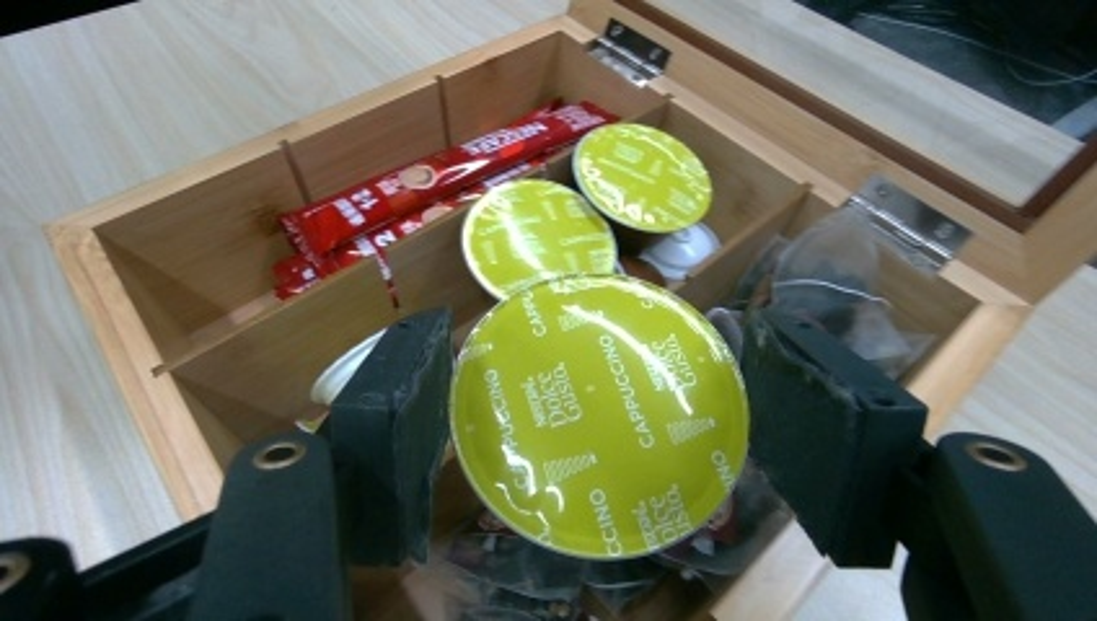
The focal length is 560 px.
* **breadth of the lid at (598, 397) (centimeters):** 4.4
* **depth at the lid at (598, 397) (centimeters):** 8.3
